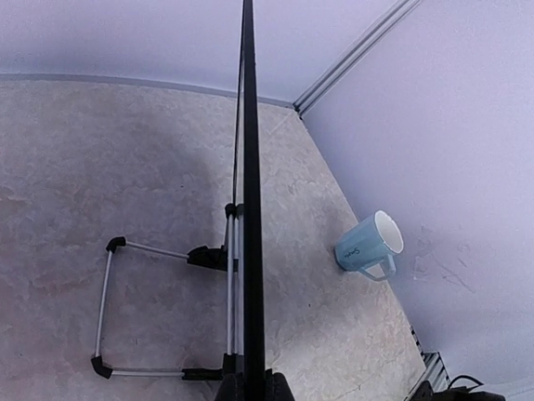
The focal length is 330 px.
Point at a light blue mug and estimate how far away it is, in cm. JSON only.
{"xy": [369, 246], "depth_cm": 53.2}
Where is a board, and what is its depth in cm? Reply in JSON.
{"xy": [250, 186], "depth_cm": 11.5}
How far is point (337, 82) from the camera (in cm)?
79.0
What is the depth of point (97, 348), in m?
0.295
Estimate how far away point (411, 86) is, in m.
0.646
